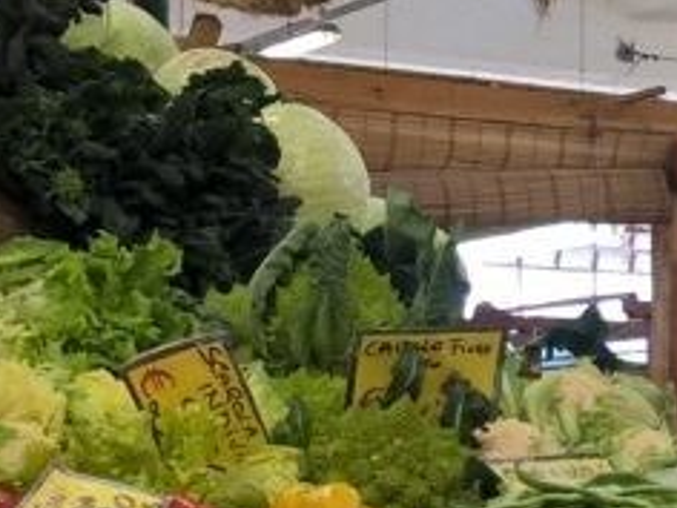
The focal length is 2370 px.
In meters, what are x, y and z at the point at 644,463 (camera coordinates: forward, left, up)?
(3.53, -0.46, -0.31)

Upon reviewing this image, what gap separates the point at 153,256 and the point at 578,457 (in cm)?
68

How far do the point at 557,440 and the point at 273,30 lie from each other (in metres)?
15.4

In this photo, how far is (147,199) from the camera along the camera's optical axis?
12.2ft

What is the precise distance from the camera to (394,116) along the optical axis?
478 centimetres

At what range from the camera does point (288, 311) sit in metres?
3.47

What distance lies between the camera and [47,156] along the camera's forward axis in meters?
3.66

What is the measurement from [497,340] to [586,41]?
1652cm

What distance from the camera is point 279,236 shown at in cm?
387

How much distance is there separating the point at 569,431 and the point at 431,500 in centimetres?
86

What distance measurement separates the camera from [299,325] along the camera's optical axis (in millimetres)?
3458

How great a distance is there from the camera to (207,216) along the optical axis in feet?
12.4

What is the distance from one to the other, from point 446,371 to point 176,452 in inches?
25.6

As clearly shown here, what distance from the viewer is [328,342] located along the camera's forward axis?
136 inches

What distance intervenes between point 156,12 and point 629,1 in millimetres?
13649

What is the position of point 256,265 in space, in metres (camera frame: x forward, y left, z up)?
(3.85, 0.13, -0.02)

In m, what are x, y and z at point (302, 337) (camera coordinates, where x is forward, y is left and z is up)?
(3.45, 0.05, -0.12)

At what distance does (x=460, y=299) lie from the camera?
13.6 ft
